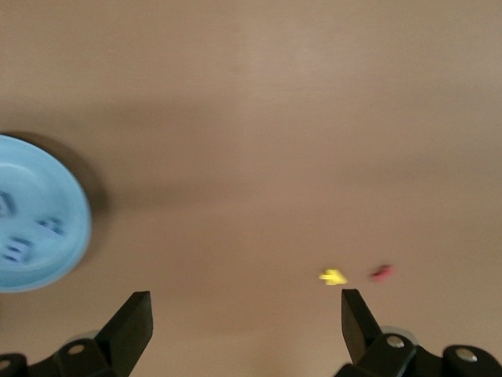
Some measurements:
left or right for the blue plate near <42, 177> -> left
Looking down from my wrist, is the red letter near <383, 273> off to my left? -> no
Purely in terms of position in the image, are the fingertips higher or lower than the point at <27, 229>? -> lower
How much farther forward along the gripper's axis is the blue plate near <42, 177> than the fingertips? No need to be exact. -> 24 cm
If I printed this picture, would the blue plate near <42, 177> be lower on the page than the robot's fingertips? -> no
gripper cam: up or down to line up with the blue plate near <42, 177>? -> up
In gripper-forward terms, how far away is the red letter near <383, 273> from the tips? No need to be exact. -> 34 cm
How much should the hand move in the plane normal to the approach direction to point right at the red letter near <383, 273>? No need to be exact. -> 20 cm right, then 14 cm down
